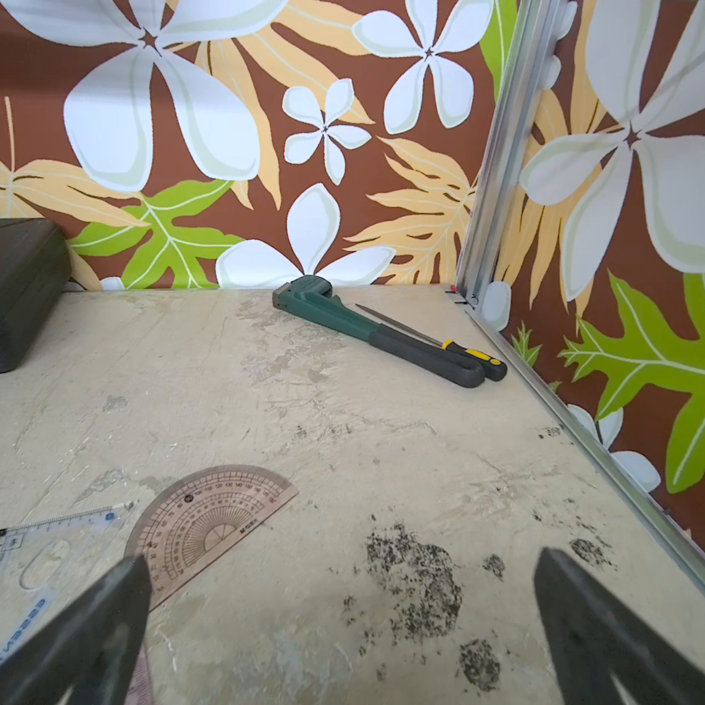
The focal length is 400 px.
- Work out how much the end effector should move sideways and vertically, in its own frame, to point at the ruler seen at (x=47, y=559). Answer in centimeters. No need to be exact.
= left: 15, down: 9
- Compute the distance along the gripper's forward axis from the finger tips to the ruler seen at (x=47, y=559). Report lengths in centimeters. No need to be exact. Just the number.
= 7
